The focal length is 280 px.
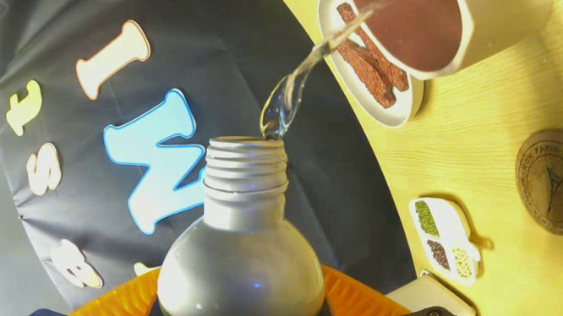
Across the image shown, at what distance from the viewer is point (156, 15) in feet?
1.983

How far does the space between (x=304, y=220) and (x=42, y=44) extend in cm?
104.2

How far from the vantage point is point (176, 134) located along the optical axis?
0.605m

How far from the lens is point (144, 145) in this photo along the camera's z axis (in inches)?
24.11

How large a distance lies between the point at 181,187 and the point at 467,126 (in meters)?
0.567

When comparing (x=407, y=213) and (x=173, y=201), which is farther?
(x=173, y=201)

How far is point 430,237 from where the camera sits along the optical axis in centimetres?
38.7

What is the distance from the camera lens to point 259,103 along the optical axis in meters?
0.587

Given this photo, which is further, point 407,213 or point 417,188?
point 407,213

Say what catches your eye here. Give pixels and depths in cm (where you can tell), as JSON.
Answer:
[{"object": "coaster", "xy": [556, 181]}, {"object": "table", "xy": [504, 117]}, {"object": "bottle", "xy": [240, 294], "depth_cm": 7.8}]

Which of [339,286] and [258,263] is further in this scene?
[339,286]

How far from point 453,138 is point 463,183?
6.7cm

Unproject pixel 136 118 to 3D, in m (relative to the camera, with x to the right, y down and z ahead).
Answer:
(-0.358, -0.113, 0.616)

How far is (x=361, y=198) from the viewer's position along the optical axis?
1.875ft

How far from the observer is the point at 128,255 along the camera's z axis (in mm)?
622

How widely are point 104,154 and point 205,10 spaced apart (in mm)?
511

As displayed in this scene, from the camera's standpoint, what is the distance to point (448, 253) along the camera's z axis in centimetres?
33.5

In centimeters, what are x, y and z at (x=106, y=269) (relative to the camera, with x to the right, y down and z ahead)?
(-50.1, 38.6, 63.5)
